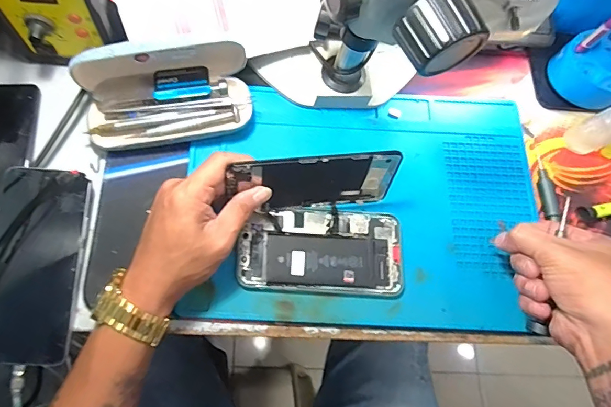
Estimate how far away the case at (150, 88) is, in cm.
38.9
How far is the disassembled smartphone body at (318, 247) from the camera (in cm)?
37.6
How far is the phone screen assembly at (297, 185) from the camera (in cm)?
35.7
